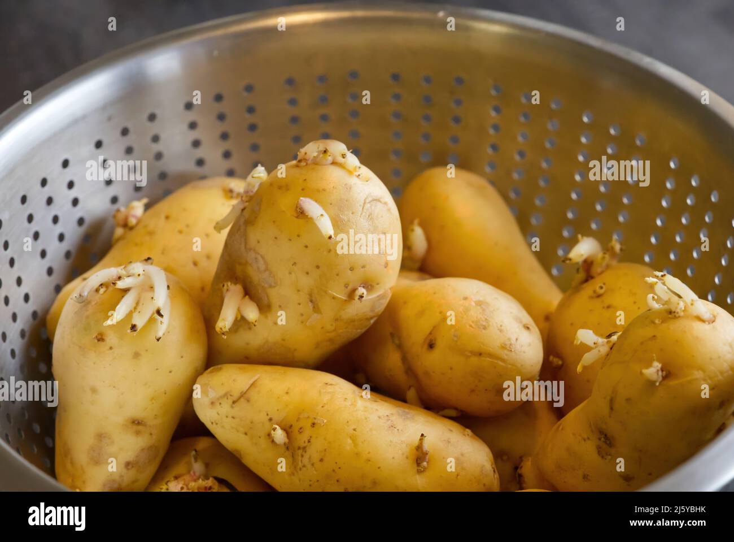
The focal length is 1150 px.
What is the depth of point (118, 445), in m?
0.345
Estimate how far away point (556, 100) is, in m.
0.422
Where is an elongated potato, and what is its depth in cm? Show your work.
Position in the image: (337, 434)
Edge pixels: (193, 399), (496, 472)
Apparent size = √((496 − 193)² + (472 − 399)²) = 312 px
Physical size ≈ 9.0 cm
Depth = focal length × physical size ÷ apparent size = 1150 × 9.0 ÷ 312 = 33.2 cm
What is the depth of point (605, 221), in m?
0.429
